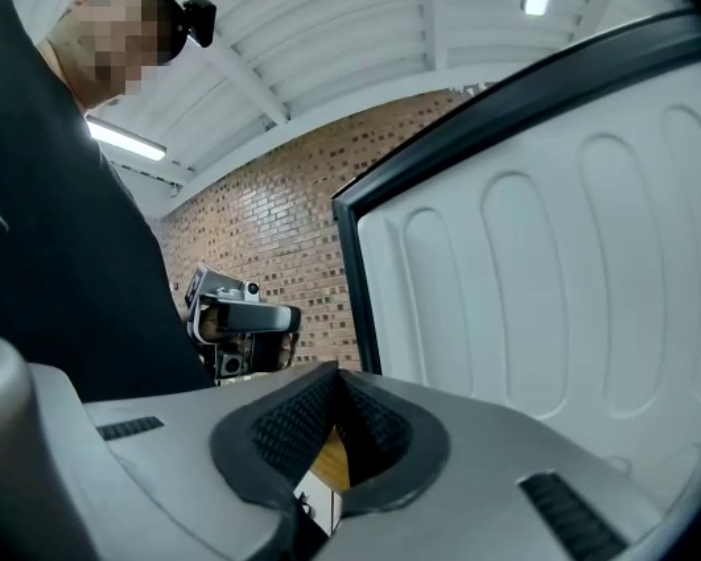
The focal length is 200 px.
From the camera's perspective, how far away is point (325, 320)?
1466mm

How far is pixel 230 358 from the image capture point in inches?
8.46

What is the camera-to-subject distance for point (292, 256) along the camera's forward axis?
1.55 metres

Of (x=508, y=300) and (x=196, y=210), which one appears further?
(x=196, y=210)

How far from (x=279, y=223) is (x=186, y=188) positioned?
1.76 metres

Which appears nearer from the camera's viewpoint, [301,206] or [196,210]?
[301,206]

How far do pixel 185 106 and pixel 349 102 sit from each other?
1.55m

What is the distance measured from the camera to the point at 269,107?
1335 millimetres

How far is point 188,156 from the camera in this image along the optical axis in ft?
5.66

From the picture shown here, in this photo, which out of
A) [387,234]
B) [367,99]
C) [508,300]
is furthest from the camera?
[367,99]

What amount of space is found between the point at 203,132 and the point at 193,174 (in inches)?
31.04

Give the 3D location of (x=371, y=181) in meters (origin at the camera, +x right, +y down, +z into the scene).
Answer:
(0.027, -0.120, 0.224)

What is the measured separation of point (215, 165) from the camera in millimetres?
1830

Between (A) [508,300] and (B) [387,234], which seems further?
(B) [387,234]

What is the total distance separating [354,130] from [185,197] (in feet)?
7.51

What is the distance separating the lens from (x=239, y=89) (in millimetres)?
1149

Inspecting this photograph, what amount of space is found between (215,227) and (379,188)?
2.22m

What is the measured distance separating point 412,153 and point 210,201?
2.47 m

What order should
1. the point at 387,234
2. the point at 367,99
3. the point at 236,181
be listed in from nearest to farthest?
the point at 387,234 → the point at 367,99 → the point at 236,181

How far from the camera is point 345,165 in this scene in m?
1.41

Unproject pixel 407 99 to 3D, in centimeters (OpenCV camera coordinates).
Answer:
(49.1, -147.4, 124.4)

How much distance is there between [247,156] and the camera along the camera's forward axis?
1.69 m

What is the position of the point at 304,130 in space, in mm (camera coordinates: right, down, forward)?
(-414, -1376, 1507)
